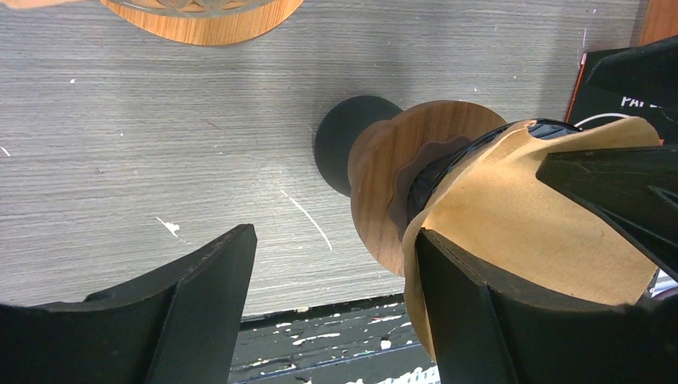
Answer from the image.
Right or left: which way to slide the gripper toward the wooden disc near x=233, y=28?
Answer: left
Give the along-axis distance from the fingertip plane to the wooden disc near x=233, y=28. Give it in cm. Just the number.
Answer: 5.1
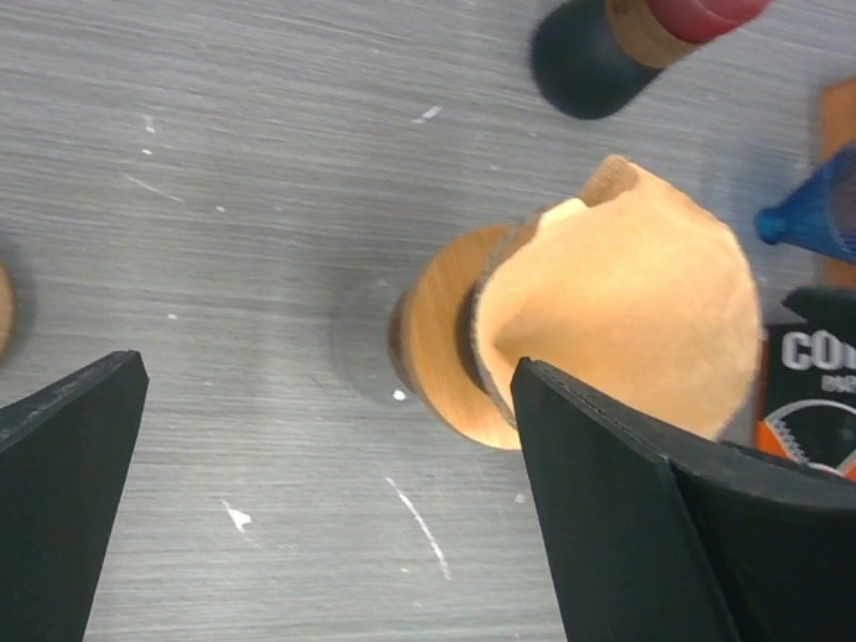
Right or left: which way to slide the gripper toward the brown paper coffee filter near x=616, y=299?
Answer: right
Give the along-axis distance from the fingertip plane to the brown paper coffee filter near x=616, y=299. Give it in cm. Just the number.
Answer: 7.2
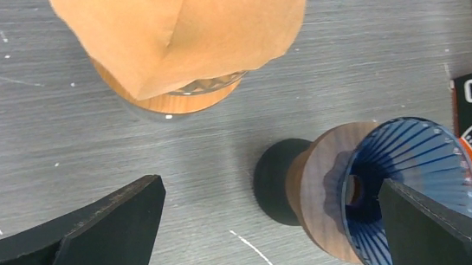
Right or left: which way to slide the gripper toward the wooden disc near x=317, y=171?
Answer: right
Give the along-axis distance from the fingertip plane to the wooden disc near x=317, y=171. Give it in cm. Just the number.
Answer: 6.5
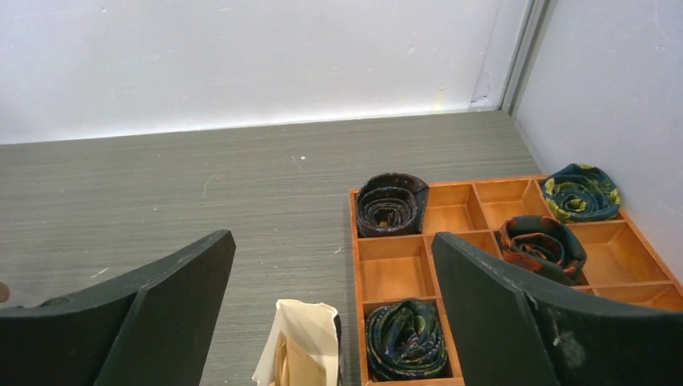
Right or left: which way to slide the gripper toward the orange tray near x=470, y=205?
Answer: right
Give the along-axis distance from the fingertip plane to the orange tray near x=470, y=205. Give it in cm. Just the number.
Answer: 22.3
